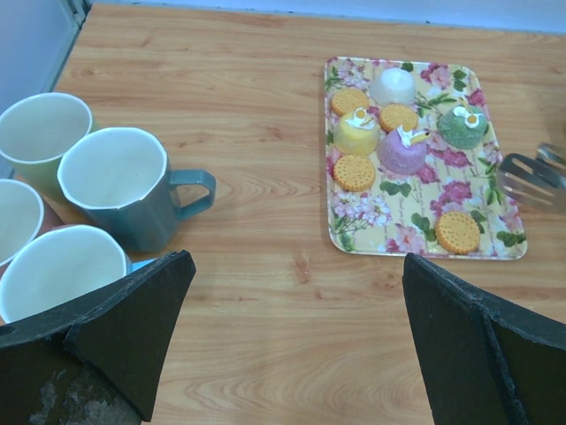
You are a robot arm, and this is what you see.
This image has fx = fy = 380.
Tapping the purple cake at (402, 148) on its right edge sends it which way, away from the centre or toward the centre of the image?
Toward the centre.
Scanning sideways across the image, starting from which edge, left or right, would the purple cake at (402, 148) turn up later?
Left.
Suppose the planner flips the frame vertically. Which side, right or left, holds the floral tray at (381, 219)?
Right.
